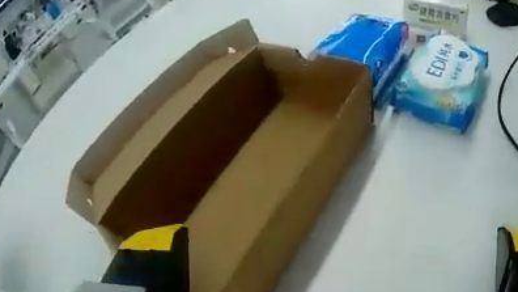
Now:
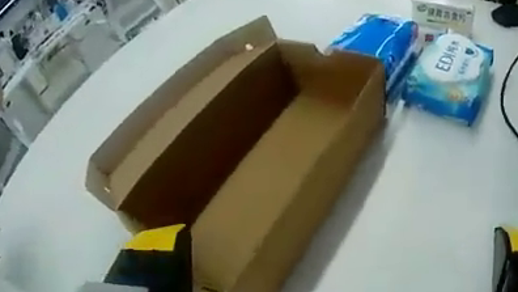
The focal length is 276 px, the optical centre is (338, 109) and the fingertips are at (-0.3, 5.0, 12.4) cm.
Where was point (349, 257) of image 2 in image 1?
[336, 268]
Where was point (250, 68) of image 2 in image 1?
[231, 74]
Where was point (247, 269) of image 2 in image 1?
[231, 282]
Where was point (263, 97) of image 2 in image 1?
[244, 103]
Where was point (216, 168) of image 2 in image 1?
[197, 178]
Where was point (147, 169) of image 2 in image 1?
[129, 178]
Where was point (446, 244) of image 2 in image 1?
[437, 254]
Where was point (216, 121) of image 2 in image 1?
[195, 131]
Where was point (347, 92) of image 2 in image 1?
[331, 99]
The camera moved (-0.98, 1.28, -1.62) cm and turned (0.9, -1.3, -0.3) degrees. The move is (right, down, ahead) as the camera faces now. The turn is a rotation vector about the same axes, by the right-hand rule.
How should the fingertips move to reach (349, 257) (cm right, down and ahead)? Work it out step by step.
In image 1: (336, 268)
Lens distortion: too large to triangulate
Depth ≈ 23.9 cm
Right of the camera ≈ 1.1 cm
Down from the camera ≈ 14.2 cm
From the fingertips = (right, down, depth) - fingertips = (1.1, 14.2, 23.9) - (-0.3, 5.0, 12.4) = (1.4, 9.2, 11.5) cm
If I closed now, would that point be between the fingertips? no
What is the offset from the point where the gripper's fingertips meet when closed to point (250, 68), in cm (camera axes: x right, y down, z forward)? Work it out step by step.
In image 1: (231, 74)
Lens distortion: too large to triangulate
Depth ≈ 32.7 cm
Right of the camera ≈ -10.8 cm
Down from the camera ≈ -5.1 cm
From the fingertips = (right, down, depth) - fingertips = (-10.8, -5.1, 32.7) - (-0.3, 5.0, 12.4) = (-10.5, -10.1, 20.3) cm
If I closed now, would that point be between the fingertips? no
